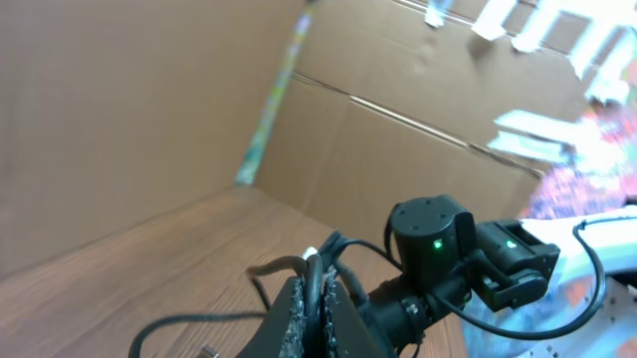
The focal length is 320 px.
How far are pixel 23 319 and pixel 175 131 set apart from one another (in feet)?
1.328

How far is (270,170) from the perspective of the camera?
1.143 meters

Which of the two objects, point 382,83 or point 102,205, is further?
point 382,83

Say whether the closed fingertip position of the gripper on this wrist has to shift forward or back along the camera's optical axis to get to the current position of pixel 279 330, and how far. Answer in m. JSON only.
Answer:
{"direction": "back", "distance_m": 0.032}

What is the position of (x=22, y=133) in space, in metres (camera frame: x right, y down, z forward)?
(-0.388, -0.060, 0.418)

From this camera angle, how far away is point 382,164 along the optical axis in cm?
101.9

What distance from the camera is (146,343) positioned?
1.570 feet

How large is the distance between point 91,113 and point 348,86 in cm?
70.4

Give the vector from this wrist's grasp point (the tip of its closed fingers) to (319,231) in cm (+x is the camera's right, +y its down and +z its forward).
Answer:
(0.2, 13.5, 96.0)

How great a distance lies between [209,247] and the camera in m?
0.749

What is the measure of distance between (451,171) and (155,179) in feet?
2.617

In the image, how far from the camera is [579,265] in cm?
34.4

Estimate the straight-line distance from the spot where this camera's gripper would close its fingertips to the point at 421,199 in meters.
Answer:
0.251

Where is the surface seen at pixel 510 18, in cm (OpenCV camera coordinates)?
(50.8, -42.9, 85.4)

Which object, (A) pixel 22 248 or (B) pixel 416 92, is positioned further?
(B) pixel 416 92

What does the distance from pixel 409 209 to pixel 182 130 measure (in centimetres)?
58.4

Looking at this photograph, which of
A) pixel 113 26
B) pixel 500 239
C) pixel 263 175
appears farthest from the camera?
pixel 263 175

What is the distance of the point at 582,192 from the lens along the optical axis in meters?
0.893

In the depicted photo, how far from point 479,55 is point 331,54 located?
0.422m

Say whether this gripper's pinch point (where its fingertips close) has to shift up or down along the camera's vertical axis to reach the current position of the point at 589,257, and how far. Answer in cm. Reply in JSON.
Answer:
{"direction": "down", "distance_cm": 5.1}

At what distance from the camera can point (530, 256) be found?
0.309 meters

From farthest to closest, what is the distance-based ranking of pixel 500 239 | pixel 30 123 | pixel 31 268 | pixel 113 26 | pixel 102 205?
1. pixel 102 205
2. pixel 31 268
3. pixel 113 26
4. pixel 30 123
5. pixel 500 239

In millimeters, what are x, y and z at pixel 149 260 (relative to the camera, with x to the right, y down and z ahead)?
(-335, 159, 635)

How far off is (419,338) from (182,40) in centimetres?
61.5

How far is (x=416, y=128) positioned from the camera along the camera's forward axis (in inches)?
38.26

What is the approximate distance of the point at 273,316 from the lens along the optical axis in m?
0.068

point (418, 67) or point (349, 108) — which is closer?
point (418, 67)
